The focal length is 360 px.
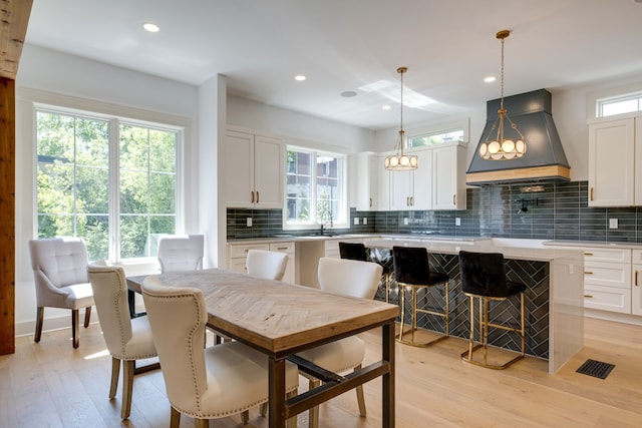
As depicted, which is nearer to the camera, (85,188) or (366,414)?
(366,414)

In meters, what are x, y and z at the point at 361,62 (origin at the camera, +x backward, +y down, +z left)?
(-3.92, -1.64, -0.44)

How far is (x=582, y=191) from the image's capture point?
464cm

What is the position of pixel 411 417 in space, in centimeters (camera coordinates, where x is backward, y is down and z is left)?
(-212, 120, -53)

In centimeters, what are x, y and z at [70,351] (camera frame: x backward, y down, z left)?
(-312, 119, 217)

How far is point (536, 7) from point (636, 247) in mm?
2824

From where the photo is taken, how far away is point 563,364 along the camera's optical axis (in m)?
2.86

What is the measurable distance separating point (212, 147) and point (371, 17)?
7.69ft

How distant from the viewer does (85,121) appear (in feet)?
12.9

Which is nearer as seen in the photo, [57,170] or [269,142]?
[57,170]

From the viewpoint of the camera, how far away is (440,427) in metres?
2.02

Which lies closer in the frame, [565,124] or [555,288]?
[555,288]

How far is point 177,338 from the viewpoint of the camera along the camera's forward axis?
4.50 ft

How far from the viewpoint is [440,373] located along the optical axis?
8.93 feet

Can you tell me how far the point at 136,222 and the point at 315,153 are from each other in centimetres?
300

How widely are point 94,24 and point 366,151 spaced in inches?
183

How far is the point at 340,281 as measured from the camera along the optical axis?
7.56 ft

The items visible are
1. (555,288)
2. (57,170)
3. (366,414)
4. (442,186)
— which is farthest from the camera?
(442,186)

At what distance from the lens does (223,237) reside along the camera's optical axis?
4277mm

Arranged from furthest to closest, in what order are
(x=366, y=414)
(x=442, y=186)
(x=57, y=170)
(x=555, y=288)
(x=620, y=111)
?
1. (x=442, y=186)
2. (x=620, y=111)
3. (x=57, y=170)
4. (x=555, y=288)
5. (x=366, y=414)

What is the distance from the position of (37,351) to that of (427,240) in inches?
192

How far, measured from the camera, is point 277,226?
18.2ft

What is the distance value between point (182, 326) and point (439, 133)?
5.73m
